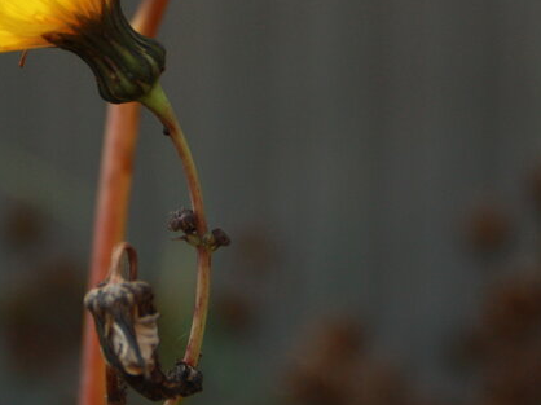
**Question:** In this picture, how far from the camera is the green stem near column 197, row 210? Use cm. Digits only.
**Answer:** 19.6

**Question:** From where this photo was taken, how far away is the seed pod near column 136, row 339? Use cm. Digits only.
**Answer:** 19.0

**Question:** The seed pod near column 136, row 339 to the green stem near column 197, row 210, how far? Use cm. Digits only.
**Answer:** 1.5

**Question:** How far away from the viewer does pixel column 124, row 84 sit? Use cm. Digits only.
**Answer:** 20.1

